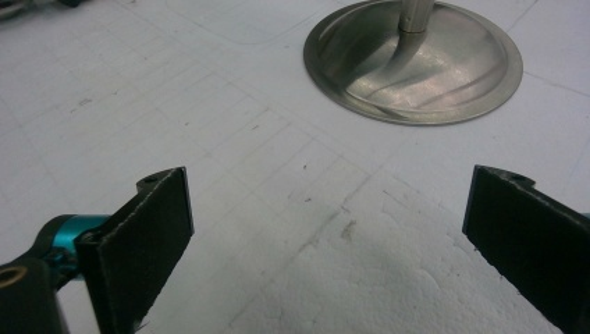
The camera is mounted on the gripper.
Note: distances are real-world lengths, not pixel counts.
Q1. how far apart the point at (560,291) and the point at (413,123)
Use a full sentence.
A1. The straight-line distance between the point at (560,291) and the point at (413,123) is 12.0 centimetres.

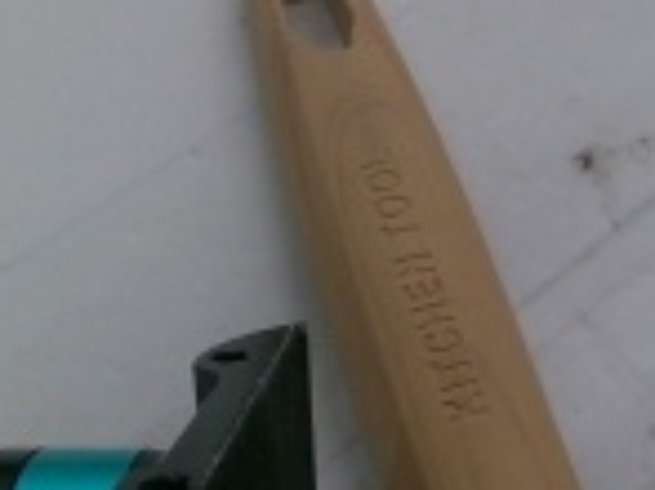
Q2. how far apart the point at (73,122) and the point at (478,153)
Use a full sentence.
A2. The straight-line distance between the point at (73,122) and the point at (478,153) is 6.0 centimetres.

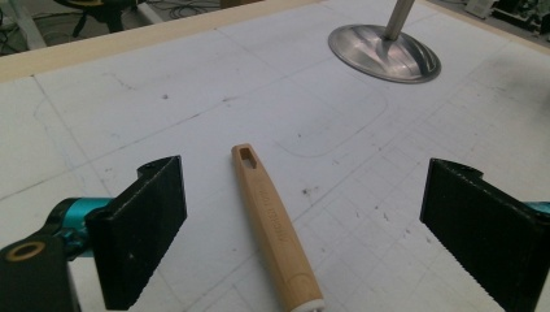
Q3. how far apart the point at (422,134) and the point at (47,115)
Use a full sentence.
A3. The straight-line distance between the point at (422,134) and the point at (47,115) is 32.4 centimetres.

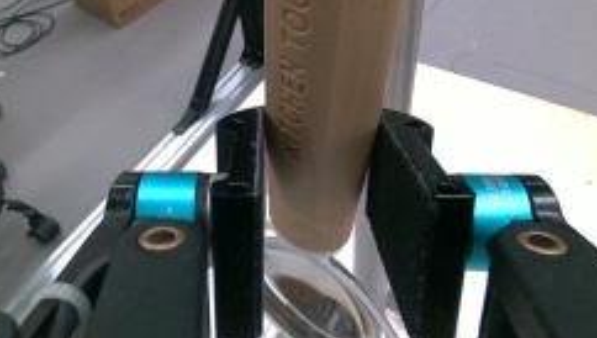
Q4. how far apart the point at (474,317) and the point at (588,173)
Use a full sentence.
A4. The straight-line distance between the point at (474,317) and the point at (588,173) is 18.2 centimetres.

